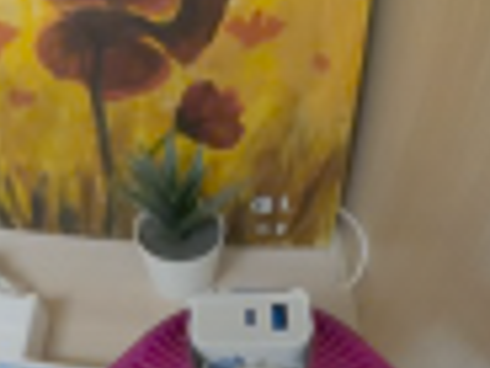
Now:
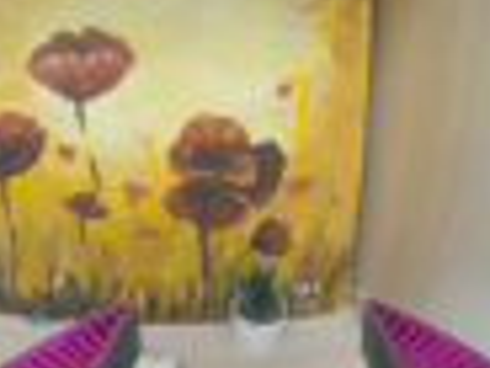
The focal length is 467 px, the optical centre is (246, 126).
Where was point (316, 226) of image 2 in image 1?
[286, 103]
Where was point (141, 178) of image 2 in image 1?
[6, 13]
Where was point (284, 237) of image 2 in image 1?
[230, 116]
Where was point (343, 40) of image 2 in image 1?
out of view
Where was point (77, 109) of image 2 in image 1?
out of view
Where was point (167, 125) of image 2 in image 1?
out of view
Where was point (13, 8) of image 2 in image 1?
out of view
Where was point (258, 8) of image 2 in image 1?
out of view
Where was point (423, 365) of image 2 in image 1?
on the gripper
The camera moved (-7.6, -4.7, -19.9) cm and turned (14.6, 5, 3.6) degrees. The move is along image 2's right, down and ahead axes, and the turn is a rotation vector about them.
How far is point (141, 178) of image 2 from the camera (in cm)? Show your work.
Same point in image 1: (6, 13)
Lens distortion: too large to triangulate
Depth ≈ 46.1 cm
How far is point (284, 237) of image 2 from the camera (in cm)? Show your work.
Same point in image 1: (230, 116)
Lens distortion: small
Corrected for the turn = (230, 116) rotated by (-14.6, -5, -3.6) degrees = (191, 240)
Disparity in x = 191 - 284 = -93 px
Pixels from centre = 191 - 246 = -55 px
Depth = (focal length · move right - pixels from centre · move ahead) / disparity = (467 · (-7.6) - (-55) · (-19.9)) / (-93) = (-3549.2 - 1094.5) / (-93) = -4643.7 / (-93) = 49.9 cm
